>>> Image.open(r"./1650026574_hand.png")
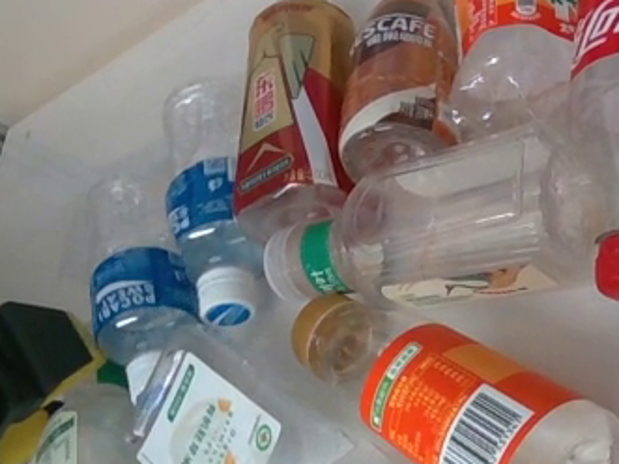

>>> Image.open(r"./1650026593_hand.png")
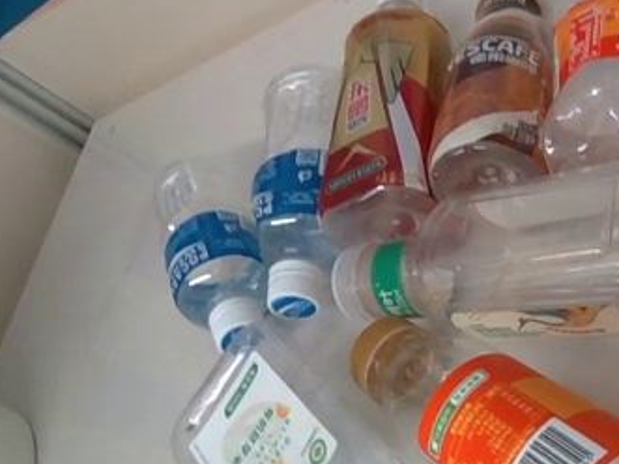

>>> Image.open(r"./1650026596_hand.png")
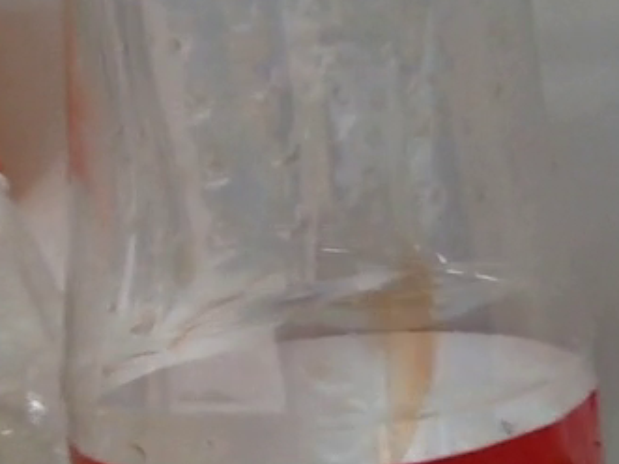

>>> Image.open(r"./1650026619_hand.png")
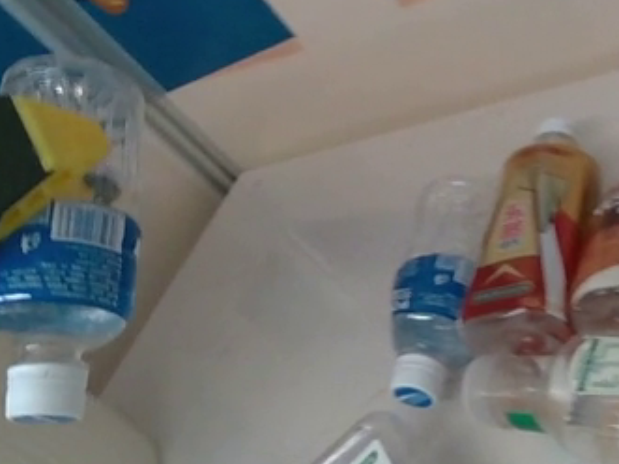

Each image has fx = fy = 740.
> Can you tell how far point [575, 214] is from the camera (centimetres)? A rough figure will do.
41cm
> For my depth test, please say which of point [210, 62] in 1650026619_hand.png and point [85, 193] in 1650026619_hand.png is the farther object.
point [210, 62] in 1650026619_hand.png
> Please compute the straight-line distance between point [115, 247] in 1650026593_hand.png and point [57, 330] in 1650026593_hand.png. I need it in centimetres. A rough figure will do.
9cm
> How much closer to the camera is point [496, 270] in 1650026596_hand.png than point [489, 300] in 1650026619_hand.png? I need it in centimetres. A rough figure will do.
28cm
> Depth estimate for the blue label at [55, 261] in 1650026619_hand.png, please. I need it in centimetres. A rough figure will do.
30cm
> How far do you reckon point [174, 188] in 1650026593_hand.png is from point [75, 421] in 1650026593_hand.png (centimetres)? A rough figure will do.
21cm
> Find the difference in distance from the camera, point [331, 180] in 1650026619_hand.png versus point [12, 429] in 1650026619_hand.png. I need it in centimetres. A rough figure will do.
25cm
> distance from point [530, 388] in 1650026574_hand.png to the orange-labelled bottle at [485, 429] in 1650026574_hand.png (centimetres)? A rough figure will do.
2cm
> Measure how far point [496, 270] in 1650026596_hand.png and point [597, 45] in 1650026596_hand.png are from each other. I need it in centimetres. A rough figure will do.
4cm
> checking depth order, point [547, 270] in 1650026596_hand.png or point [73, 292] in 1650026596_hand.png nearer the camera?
point [547, 270] in 1650026596_hand.png
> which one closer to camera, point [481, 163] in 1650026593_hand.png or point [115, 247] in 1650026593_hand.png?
point [481, 163] in 1650026593_hand.png
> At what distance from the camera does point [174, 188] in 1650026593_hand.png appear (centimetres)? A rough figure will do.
51cm
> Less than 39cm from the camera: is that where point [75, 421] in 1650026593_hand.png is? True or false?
false
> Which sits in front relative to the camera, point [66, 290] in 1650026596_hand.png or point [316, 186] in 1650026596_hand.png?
point [316, 186] in 1650026596_hand.png
